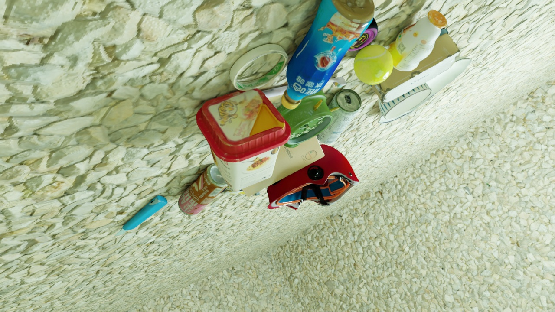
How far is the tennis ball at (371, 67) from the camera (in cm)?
67.0
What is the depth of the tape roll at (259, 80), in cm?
55.4
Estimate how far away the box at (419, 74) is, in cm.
80.2
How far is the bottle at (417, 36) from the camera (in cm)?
67.2
